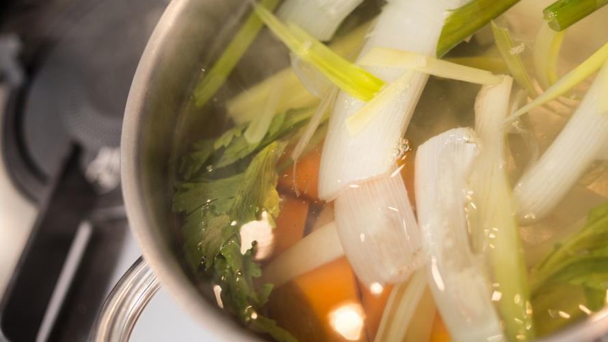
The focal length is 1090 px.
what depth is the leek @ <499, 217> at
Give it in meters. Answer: About 0.366 meters
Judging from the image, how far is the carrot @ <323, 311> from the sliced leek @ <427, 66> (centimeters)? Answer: About 9.8 centimeters
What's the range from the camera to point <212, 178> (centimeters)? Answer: About 40.7 centimeters
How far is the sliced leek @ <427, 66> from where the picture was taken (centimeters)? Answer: About 40.5 centimeters
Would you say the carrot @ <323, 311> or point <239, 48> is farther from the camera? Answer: Point <239, 48>
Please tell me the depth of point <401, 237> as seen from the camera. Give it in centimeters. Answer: About 37.3 centimeters
